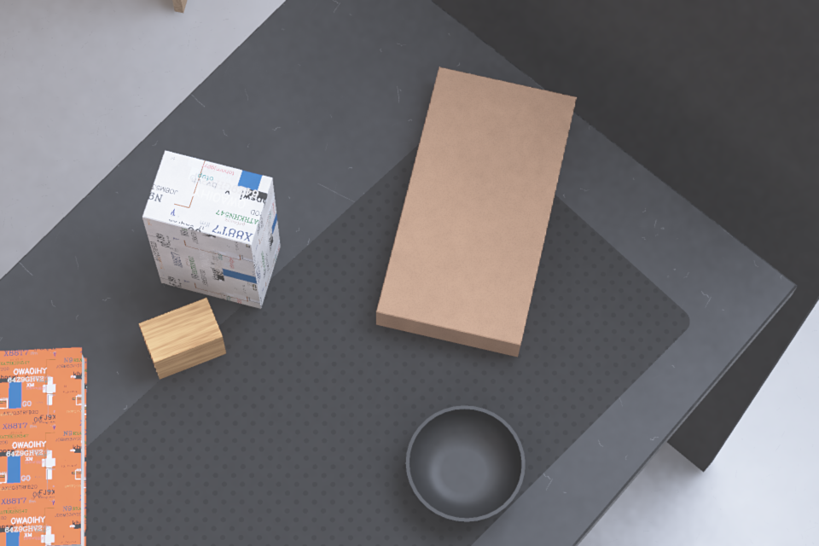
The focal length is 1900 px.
Tell me the distance between the camera and the bowl at x=465, y=463. Give it in cm.
168 cm

Give me the depth of the block at x=182, y=338. Give it in cm.
166 cm

If I'm looking through this camera, how far away is the box at x=476, y=212, in cm?
173 cm

What is the true 3D distance from the bowl at x=465, y=463 to the block at x=182, y=338, in cm?
27 cm

Of the two, point x=32, y=186 and point x=79, y=479, which one is farther back?
point x=32, y=186

How far back from the lens is point x=584, y=265, in cm?
175 cm

